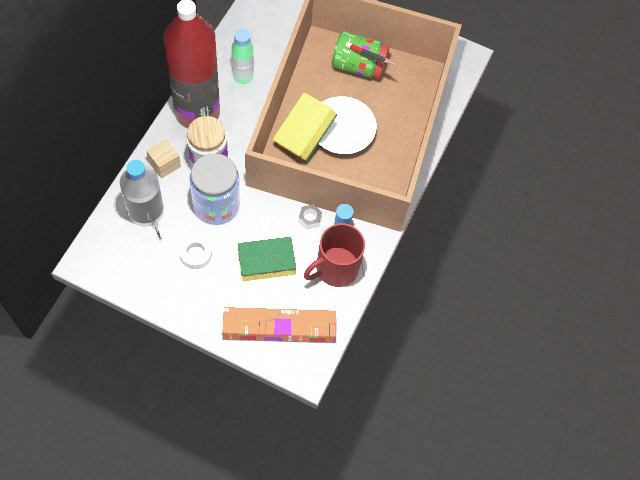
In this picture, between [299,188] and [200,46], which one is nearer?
[200,46]

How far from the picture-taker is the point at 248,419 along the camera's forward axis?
214.6 centimetres

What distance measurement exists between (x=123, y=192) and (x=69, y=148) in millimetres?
428

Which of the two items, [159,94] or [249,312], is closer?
[249,312]

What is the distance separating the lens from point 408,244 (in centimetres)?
235.9

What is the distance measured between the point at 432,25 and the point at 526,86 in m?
0.908

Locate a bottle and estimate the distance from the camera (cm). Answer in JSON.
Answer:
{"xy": [142, 194], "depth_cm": 155.4}

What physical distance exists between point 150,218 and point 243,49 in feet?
1.187

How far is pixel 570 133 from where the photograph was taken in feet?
8.304

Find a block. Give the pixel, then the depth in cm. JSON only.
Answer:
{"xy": [163, 158], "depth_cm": 167.1}

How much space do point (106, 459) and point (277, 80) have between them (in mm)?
985

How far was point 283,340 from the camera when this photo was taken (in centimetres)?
158.5

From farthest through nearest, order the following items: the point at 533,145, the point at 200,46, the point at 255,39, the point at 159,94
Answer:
the point at 533,145 > the point at 159,94 > the point at 255,39 > the point at 200,46

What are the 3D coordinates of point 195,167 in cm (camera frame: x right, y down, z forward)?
(-21.5, -12.5, 157.9)

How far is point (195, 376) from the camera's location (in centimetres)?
218.0

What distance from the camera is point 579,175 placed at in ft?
8.128

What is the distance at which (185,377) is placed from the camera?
7.143ft

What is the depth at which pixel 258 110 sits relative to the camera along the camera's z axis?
177.7cm

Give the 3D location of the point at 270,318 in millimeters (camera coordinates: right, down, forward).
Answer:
(-85, 134, 1568)
